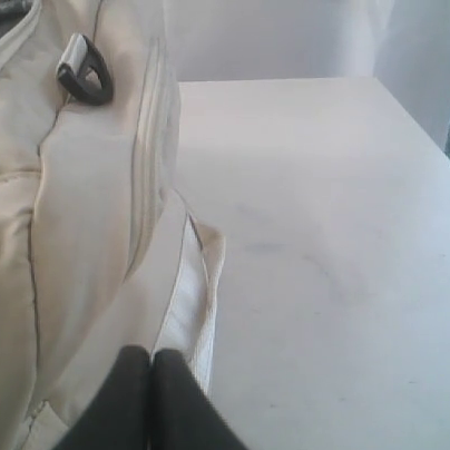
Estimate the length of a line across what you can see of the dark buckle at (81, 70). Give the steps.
Actual span ≈ 3.1 cm
Edge pixels: (66, 50), (107, 103)
Span in pixels = √((107 - 66)² + (103 - 50)²) = 67 px
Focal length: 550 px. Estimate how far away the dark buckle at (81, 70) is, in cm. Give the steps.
Distance = focal length · actual span / span in pixels = 550 · 3.1 / 67 = 25.4 cm
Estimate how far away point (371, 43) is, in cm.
68.8
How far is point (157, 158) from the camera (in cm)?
22.5
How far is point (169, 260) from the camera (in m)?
0.376
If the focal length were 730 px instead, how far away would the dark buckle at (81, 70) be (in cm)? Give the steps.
Distance = focal length · actual span / span in pixels = 730 · 3.1 / 67 = 33.8 cm
